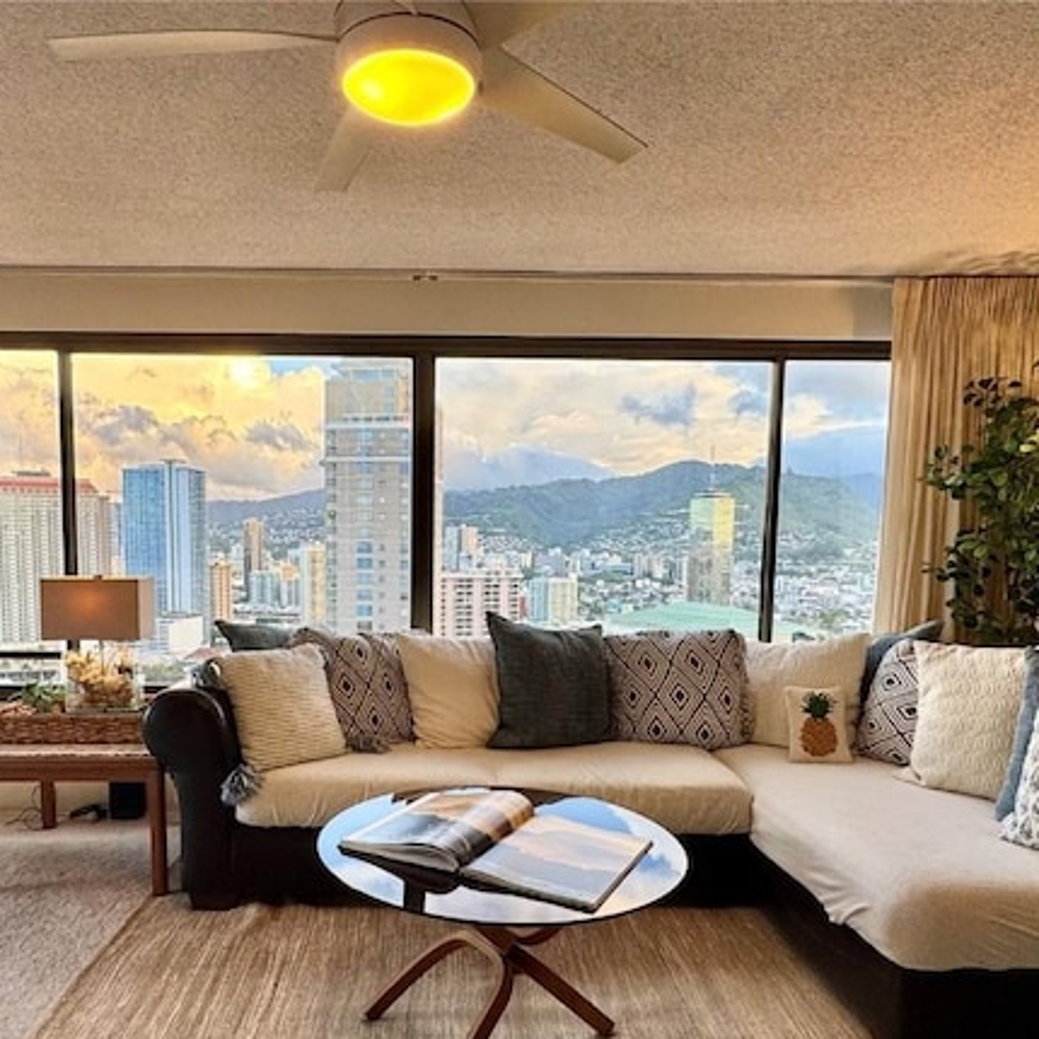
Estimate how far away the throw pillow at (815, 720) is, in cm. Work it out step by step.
Edges: (819, 688), (819, 763)
True span ~ 28.9 cm
Span in pixels = 763 - 688 = 75 px
Focal length ~ 790 px
Distance from the camera = focal length * true span / span in pixels = 790 * 28.9 / 75 = 304.4 cm
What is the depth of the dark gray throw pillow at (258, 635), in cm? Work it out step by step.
Edges: (217, 635), (293, 640)
True span ~ 31.4 cm
Span in pixels = sqrt((293 - 217)**2 + (640 - 635)**2) = 76 px
Distance from the camera = focal length * true span / span in pixels = 790 * 31.4 / 76 = 326.4 cm
